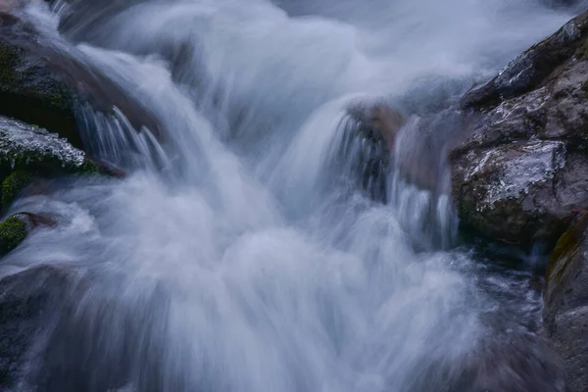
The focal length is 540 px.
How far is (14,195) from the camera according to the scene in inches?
241

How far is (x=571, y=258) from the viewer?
4582 mm

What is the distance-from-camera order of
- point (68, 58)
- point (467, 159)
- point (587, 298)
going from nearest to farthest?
point (587, 298), point (467, 159), point (68, 58)

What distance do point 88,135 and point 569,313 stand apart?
18.7 ft

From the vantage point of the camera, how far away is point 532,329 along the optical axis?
4.74 metres

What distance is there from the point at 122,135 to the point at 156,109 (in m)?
0.90

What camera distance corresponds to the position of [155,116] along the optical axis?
7703mm

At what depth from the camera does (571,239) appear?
4.80 metres

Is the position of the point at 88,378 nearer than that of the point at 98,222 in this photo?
Yes

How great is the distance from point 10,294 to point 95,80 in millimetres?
3527

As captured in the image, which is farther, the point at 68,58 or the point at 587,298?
the point at 68,58

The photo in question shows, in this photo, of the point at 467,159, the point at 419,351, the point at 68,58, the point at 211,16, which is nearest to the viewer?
the point at 419,351

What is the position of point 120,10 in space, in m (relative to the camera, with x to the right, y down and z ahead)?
(-3.21, -3.43, 10.01)

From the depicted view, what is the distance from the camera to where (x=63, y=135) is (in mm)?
6672

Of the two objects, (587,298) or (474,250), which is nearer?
(587,298)

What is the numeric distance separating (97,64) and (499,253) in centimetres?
617

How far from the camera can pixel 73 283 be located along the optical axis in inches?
200

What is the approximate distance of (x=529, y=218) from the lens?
5344 mm

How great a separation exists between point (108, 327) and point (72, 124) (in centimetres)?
295

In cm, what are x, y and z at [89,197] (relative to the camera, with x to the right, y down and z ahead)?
(-243, 2, 644)

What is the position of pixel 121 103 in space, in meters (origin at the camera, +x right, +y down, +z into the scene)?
(-2.35, -1.26, 7.36)

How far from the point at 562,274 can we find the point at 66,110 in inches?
228

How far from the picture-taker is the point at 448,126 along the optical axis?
6820mm
